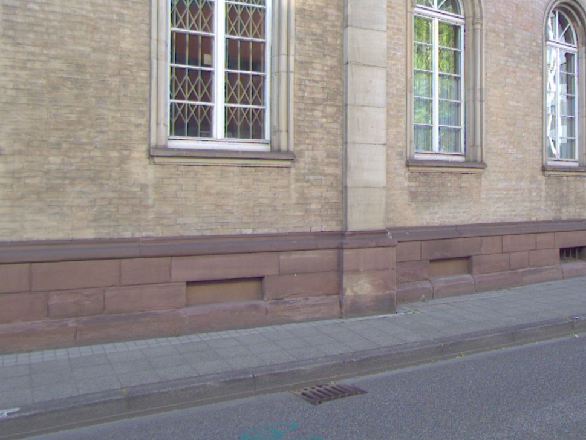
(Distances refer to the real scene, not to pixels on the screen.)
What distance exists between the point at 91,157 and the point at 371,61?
3269 millimetres

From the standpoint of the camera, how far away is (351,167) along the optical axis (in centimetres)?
685

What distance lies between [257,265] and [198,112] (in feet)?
5.80

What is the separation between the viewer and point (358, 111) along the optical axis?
693cm

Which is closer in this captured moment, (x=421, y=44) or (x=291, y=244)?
(x=291, y=244)

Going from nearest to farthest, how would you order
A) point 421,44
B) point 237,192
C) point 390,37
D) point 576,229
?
point 237,192
point 390,37
point 421,44
point 576,229

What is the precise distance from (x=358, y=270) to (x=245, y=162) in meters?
1.77

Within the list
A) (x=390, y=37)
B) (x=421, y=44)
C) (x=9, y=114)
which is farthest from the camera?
(x=421, y=44)

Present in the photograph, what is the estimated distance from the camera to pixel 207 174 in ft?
20.7

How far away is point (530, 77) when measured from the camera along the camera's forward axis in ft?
29.8

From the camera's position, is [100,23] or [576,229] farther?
[576,229]

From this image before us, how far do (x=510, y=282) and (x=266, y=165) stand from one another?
4.40 m

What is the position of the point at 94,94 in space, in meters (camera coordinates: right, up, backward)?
(-1.89, 1.16, -5.85)

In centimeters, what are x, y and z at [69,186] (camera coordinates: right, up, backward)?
(-208, 31, -581)

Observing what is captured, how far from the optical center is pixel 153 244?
6.11 metres

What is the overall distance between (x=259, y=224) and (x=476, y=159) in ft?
12.1

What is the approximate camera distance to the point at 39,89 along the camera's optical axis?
5.66 m

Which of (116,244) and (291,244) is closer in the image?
(116,244)

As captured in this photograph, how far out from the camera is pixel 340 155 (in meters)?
6.93

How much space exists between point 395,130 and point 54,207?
4124mm

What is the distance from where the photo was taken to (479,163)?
28.0 feet

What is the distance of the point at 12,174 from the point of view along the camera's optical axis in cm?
564

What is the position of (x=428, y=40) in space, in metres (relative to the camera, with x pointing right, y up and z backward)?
(1.93, 2.46, -8.22)
